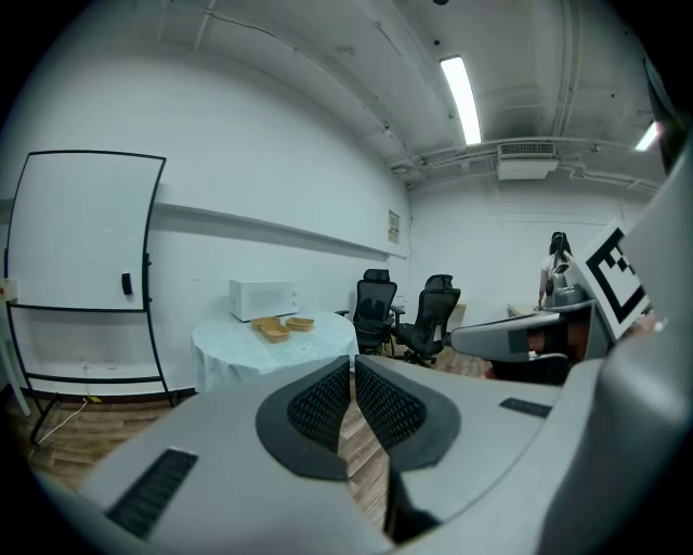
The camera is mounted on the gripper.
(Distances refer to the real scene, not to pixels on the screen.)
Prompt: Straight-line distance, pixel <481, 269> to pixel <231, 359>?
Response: 3.30 m

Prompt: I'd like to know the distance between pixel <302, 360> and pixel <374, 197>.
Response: 2.32 m

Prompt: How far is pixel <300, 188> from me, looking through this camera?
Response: 1.40 m

